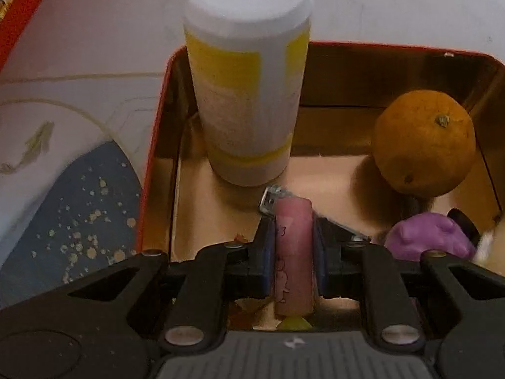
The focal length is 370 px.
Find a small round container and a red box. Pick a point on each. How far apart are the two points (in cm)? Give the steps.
Small round container: pixel (249, 7), depth ~ 10.7 cm
Red box: pixel (14, 25), depth ~ 23.9 cm
Gap across the image ~ 23.5 cm
Depth gap = 23.9 - 10.7 = 13.2 cm
Distance = sqrt(gap across the image**2 + depth gap**2) = sqrt(23.5**2 + 13.2**2) = 27.0 cm
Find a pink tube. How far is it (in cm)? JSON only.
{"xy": [292, 294], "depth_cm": 13.1}
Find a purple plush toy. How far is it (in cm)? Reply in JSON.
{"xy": [418, 234], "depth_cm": 13.4}
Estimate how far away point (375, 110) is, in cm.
22.5
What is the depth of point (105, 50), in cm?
24.6
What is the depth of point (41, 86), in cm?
22.3
